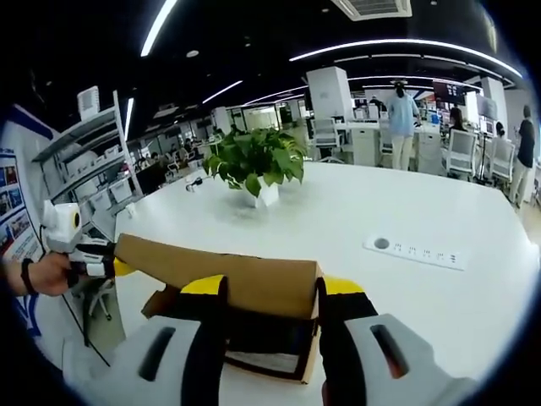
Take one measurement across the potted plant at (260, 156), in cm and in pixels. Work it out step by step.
Physical span ≈ 25.1 cm
Edges: (240, 190), (276, 130)
Apparent span = √((276 - 240)² + (190 - 130)²) = 70 px
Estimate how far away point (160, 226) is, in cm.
71.8
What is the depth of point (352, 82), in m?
4.729
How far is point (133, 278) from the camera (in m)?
0.410
